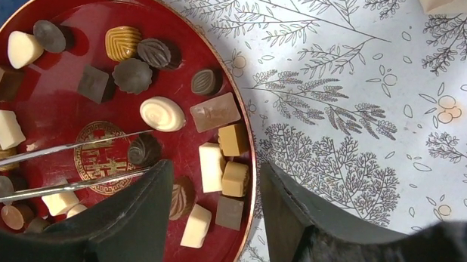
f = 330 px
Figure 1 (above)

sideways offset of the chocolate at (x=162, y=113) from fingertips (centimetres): left by 4.3
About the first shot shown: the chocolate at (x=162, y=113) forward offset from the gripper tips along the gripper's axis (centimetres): 9.5
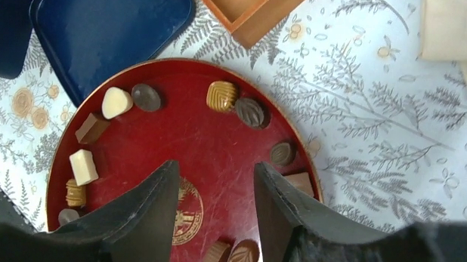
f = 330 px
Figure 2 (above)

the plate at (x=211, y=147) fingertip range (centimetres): 17.1
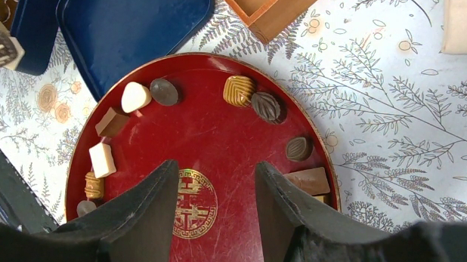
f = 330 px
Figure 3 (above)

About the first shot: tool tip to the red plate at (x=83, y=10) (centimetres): 22.3
